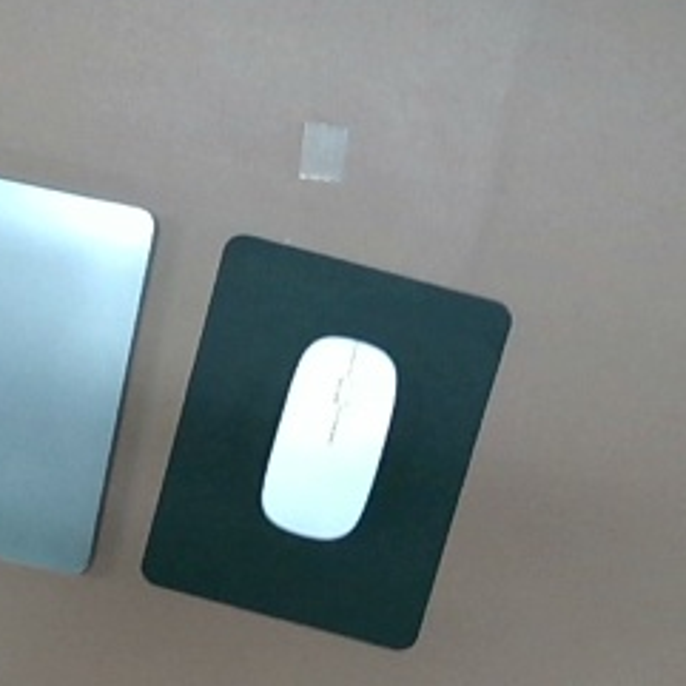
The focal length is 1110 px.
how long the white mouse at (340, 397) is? 115 mm
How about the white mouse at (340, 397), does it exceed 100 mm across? no
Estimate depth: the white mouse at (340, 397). 616 mm
